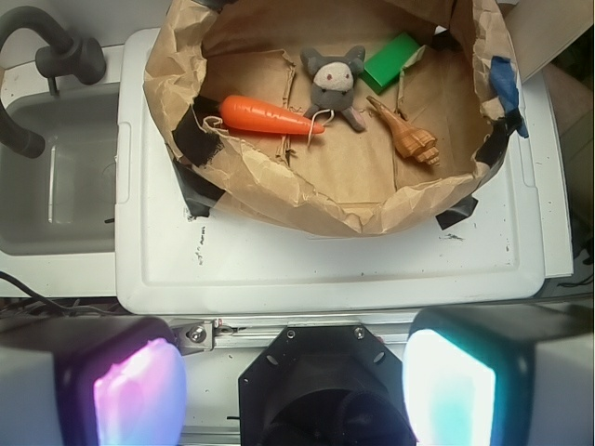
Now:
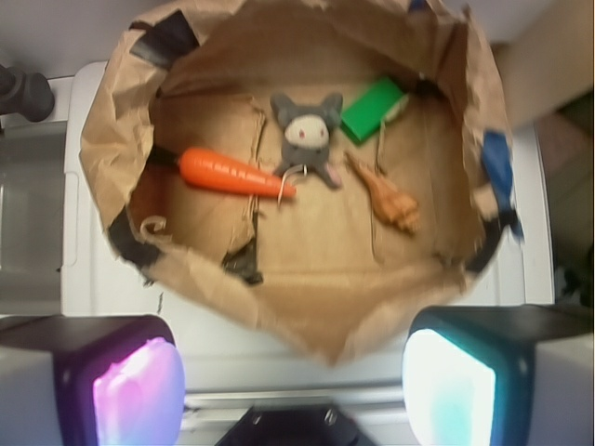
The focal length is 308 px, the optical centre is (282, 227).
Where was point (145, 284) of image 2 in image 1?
[189, 218]
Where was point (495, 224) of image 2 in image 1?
[502, 123]
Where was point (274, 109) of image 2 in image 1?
[304, 61]
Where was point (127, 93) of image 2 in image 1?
[185, 31]
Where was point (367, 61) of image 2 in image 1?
[386, 19]
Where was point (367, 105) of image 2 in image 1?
[387, 56]
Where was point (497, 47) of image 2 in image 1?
[504, 9]
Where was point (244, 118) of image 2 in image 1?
[276, 71]
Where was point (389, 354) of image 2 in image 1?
[412, 282]
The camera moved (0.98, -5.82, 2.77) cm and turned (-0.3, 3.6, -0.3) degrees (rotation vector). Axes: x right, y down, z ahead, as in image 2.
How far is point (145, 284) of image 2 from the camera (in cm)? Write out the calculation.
Same point in image 1: (189, 218)
Lens distortion: small
Corrected for the turn = (189, 218) rotated by (0.3, -3.6, 0.3) degrees = (167, 216)
Parallax in y = 216 − 284 = -68 px
Pixels from centre = 216 − 227 = -11 px
Depth = (focal length × move down − pixels from centre × move ahead) ÷ parallax = (308 × (-5.82) − (-11) × 2.77) ÷ (-68) = (-1792.56 − (-30.47)) ÷ (-68) = -1762.09 ÷ (-68) = 25.9 cm
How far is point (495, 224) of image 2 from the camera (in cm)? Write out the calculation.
Same point in image 1: (502, 123)
Lens distortion: too large to triangulate
Estimated depth ≈ 14.6 cm
